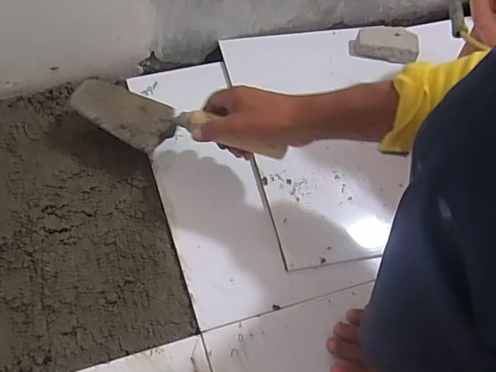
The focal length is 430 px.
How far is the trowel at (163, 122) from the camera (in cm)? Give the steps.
Opposite edges: (73, 92), (282, 158)
True size: about 28.6 cm
Size in pixels = sqrt((282 - 73)^2 + (158 - 92)^2) = 219 px
Distance from the camera = focal length * true size / size in pixels = 430 * 28.6 / 219 = 56.2 cm
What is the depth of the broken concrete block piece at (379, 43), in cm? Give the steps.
Opposite edges: (349, 43), (419, 54)
True size: about 11.8 cm
Size in pixels = sqrt((419 - 349)^2 + (54 - 43)^2) = 71 px
Distance from the camera = focal length * true size / size in pixels = 430 * 11.8 / 71 = 71.5 cm
